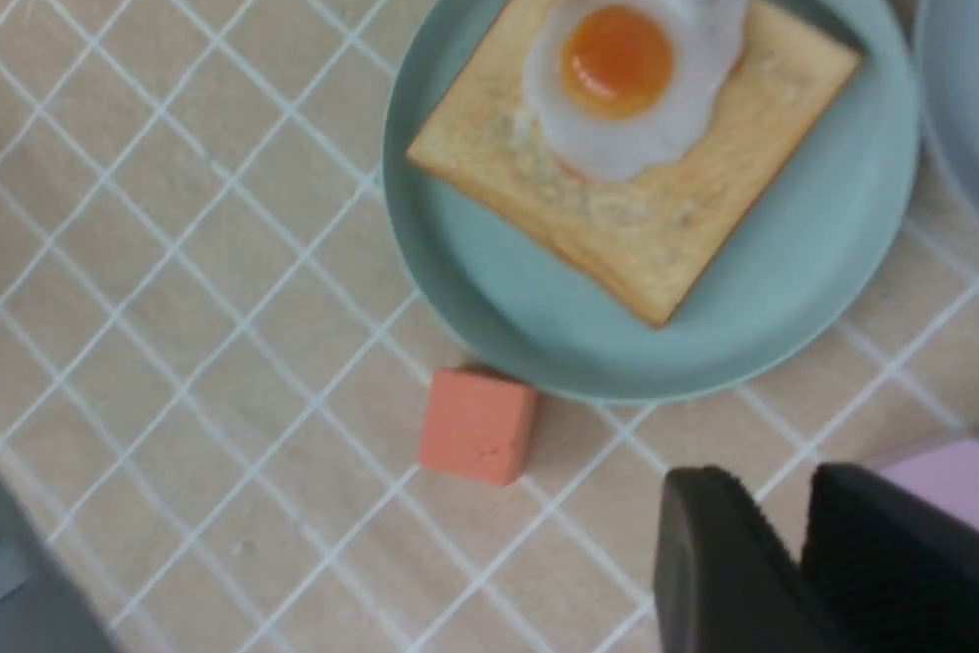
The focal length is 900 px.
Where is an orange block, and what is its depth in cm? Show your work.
Pixel: (477, 428)
Opposite edges: (426, 415), (529, 437)
Span in the image = √((529 − 426)² + (437 − 415)²) = 105 px
Actual span ≈ 3.9 cm
Distance from the camera = focal length × actual span ÷ span in the image = 900 × 3.9 ÷ 105 = 33.4 cm
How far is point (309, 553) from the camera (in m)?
0.373
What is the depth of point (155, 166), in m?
0.406
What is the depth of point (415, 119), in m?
0.357
